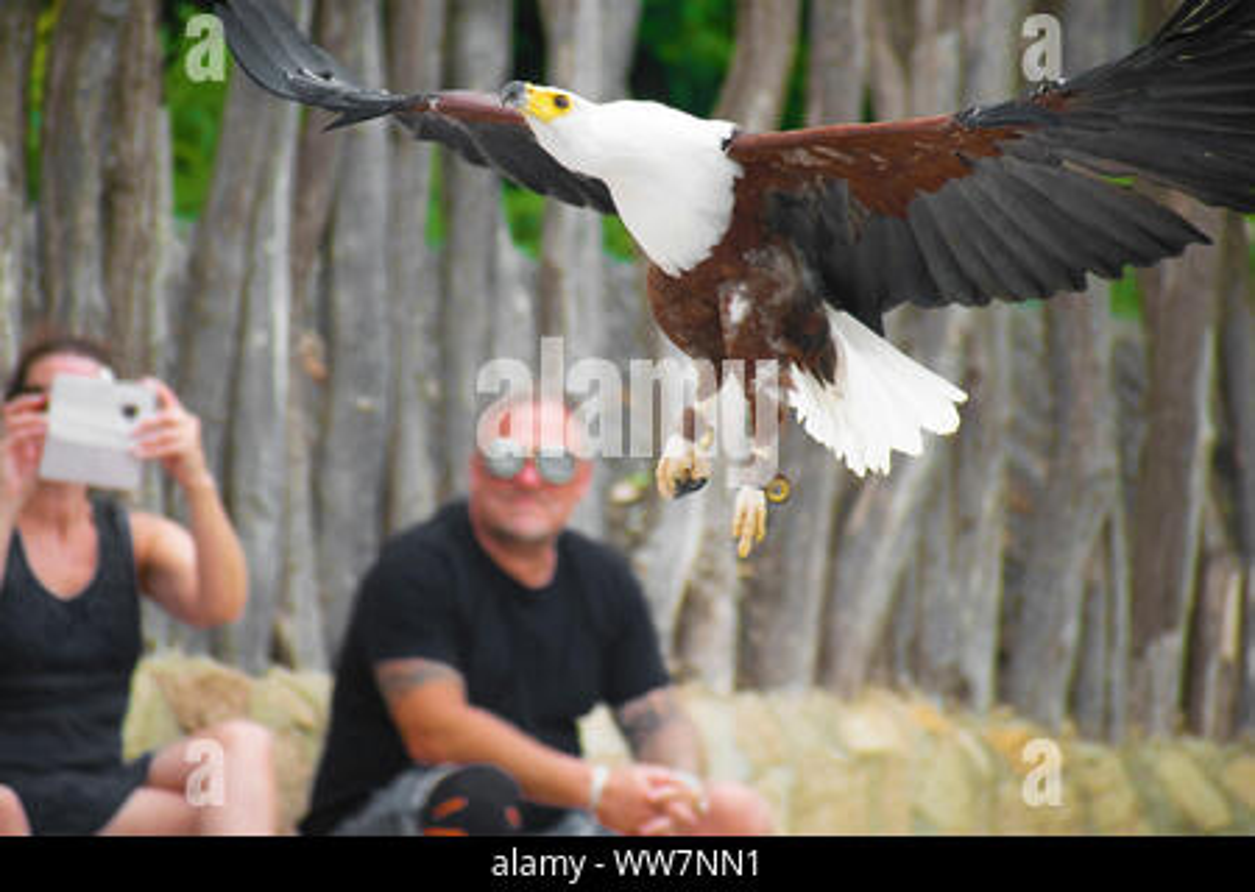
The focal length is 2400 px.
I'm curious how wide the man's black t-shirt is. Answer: 0.51m
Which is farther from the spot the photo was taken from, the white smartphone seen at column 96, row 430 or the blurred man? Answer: The blurred man
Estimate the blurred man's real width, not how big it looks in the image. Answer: 0.50m
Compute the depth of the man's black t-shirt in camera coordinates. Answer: 3.71m
